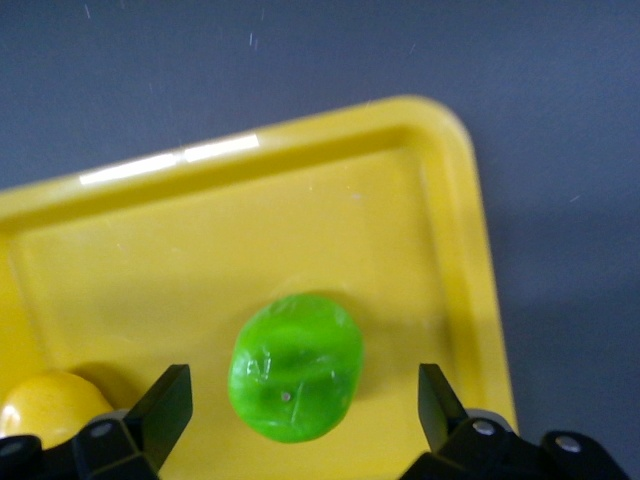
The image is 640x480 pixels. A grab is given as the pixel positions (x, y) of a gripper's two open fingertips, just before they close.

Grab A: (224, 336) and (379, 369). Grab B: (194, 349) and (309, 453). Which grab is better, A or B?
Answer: A

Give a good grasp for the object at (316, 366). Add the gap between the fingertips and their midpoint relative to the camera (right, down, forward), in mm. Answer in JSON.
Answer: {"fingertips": [[220, 338], [376, 385]], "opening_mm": 89, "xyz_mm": [-13, 66, 211]}

